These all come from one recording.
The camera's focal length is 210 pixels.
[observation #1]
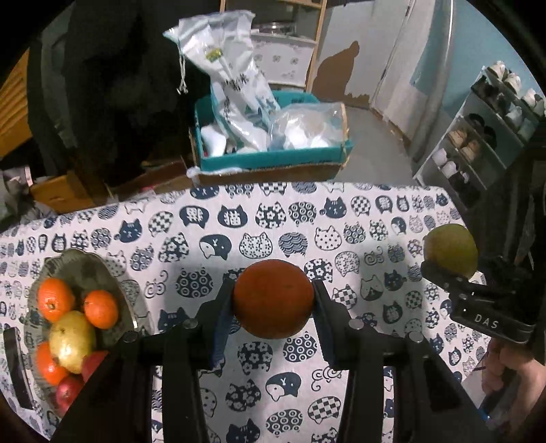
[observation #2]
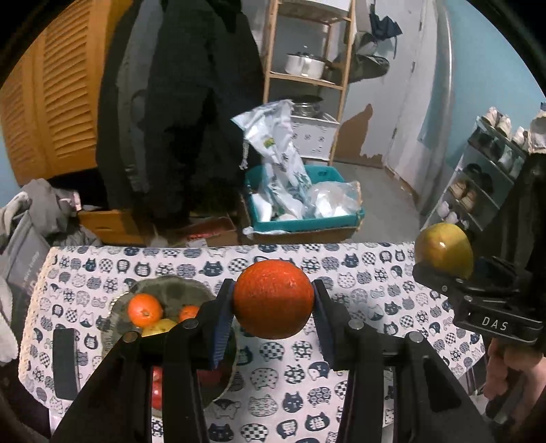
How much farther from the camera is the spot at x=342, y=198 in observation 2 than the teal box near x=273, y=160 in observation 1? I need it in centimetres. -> 22 centimetres
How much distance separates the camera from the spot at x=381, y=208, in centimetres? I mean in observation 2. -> about 129 centimetres
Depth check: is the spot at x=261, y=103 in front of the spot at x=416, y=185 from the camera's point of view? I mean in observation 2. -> yep
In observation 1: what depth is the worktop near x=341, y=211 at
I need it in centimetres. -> about 31 centimetres
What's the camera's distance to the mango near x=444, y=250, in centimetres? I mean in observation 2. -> about 13 centimetres
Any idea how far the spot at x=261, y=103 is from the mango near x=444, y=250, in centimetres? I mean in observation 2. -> about 70 centimetres
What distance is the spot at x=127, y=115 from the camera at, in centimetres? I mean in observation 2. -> about 37 centimetres
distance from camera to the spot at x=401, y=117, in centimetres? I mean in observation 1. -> about 125 centimetres
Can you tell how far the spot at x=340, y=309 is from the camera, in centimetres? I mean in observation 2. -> about 8 centimetres
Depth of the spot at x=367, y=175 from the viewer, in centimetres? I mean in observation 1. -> about 96 centimetres
